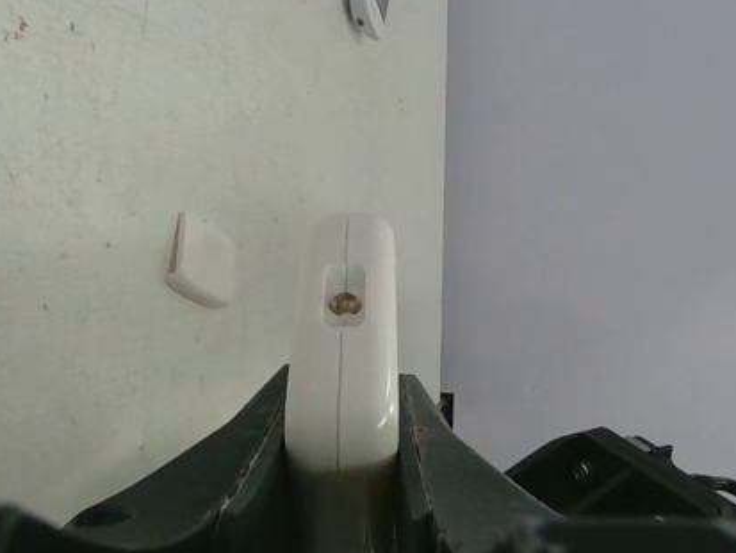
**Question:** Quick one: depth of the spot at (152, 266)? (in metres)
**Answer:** 0.302 metres or so.

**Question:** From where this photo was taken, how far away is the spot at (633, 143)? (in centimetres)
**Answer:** 78.0 centimetres, roughly.

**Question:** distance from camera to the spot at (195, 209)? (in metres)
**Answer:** Roughly 0.333 metres.

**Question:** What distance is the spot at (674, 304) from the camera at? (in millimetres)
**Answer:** Roughly 773 millimetres.

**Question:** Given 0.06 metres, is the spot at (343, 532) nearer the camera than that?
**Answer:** nope

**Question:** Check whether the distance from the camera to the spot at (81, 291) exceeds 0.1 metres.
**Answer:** yep

